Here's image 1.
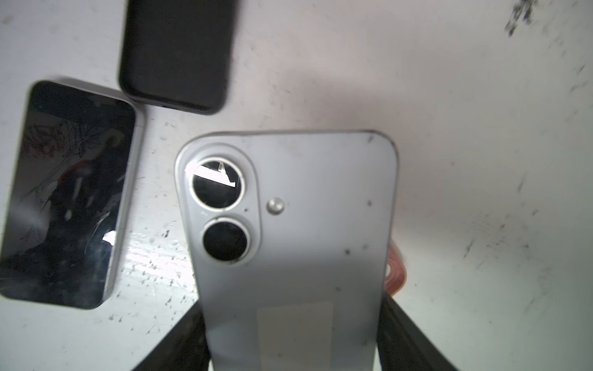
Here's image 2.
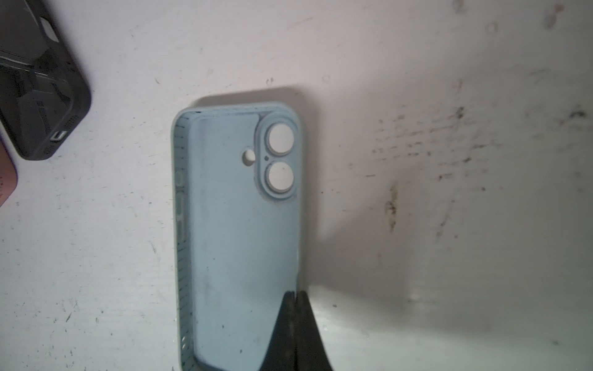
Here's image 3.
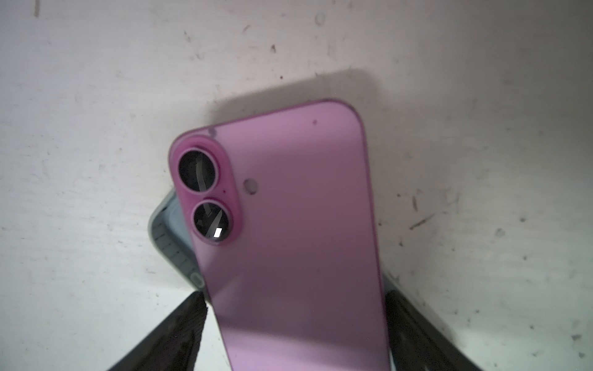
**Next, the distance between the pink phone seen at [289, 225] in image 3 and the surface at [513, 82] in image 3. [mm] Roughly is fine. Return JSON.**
{"value_mm": 95}

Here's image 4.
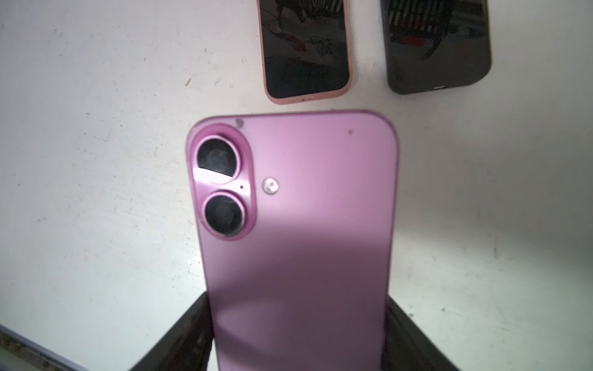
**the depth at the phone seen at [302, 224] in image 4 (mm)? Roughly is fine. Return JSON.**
{"value_mm": 70}

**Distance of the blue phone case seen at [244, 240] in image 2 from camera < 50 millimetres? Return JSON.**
{"value": false}

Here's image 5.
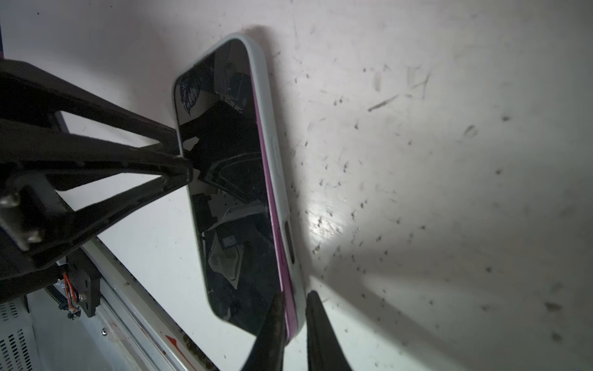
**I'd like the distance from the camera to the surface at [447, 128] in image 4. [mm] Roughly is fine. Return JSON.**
{"value_mm": 168}

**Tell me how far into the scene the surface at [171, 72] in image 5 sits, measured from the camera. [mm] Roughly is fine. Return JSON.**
{"value_mm": 140}

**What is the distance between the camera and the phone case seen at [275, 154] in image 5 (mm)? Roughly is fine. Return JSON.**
{"value_mm": 98}

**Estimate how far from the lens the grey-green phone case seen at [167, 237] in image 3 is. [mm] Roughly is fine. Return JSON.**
{"value_mm": 104}

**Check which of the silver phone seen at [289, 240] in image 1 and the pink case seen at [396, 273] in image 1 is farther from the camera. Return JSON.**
{"value": "pink case"}

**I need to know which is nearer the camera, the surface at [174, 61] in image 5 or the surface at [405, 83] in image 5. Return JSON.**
{"value": "surface at [405, 83] in image 5"}

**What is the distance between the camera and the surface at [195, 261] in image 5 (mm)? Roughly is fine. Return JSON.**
{"value_mm": 160}

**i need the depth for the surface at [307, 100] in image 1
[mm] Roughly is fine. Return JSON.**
{"value_mm": 177}

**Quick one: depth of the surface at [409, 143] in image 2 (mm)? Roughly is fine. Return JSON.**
{"value_mm": 90}

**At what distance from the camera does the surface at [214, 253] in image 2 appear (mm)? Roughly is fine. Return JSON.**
{"value_mm": 118}

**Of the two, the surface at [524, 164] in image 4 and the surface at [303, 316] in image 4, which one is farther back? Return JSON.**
{"value": "surface at [524, 164] in image 4"}

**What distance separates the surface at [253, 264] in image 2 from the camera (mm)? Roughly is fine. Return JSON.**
{"value_mm": 112}

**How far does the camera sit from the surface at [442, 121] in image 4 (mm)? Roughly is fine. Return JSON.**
{"value_mm": 168}

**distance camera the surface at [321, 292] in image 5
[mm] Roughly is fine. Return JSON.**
{"value_mm": 110}

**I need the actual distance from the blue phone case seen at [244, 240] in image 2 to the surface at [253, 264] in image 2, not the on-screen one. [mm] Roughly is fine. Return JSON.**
{"value_mm": 13}

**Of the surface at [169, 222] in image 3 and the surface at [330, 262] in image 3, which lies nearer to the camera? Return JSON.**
{"value": "surface at [330, 262] in image 3"}

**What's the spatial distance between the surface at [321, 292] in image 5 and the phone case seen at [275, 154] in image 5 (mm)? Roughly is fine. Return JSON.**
{"value_mm": 72}

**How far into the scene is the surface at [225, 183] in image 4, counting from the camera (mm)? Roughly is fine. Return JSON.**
{"value_mm": 68}

